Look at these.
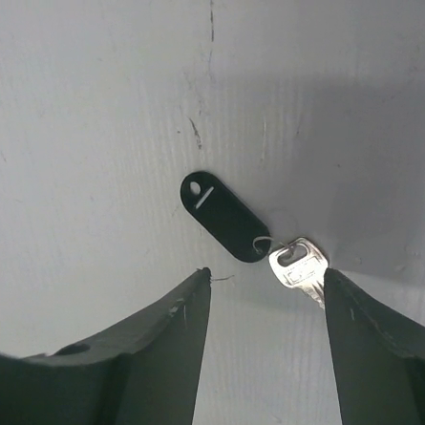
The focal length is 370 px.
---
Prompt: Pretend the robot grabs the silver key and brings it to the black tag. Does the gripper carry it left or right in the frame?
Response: Left

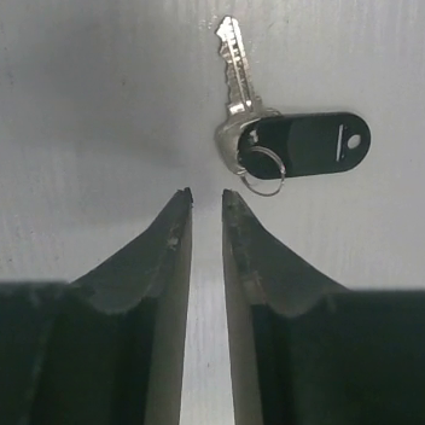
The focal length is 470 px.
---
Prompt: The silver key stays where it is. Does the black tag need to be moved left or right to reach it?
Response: Left

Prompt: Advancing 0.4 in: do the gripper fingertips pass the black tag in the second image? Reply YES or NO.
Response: NO

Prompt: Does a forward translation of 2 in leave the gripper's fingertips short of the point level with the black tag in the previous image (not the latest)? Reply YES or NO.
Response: NO

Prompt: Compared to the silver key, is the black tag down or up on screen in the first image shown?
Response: Up

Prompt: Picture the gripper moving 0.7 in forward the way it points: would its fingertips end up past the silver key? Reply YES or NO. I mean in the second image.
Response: NO

